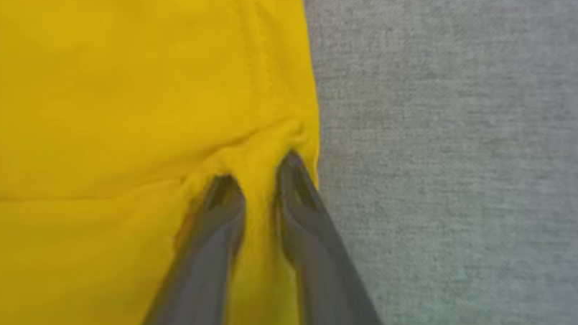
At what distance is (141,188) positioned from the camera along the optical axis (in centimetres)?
9.3

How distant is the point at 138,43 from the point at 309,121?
5.2cm

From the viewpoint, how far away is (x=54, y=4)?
0.090 meters

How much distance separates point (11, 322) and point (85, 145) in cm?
5.4

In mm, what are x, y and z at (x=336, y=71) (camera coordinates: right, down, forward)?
(13, -25, 95)

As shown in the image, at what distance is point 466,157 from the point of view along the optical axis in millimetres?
96

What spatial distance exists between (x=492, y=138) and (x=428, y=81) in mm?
21

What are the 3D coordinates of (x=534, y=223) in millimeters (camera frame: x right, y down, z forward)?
(61, 15, 96)

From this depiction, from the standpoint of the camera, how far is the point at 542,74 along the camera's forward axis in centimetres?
9.6

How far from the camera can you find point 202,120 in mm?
92

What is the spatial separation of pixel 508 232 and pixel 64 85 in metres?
0.123

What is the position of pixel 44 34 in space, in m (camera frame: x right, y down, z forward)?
(-0.069, -0.036, 0.090)

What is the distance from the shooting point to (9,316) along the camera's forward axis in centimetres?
9.3

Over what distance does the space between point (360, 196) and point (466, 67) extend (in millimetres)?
44

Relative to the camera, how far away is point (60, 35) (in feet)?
0.296

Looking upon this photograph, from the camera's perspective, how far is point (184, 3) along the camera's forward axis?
0.091 m

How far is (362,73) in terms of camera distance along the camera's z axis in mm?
96

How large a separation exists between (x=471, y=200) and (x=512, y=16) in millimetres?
50
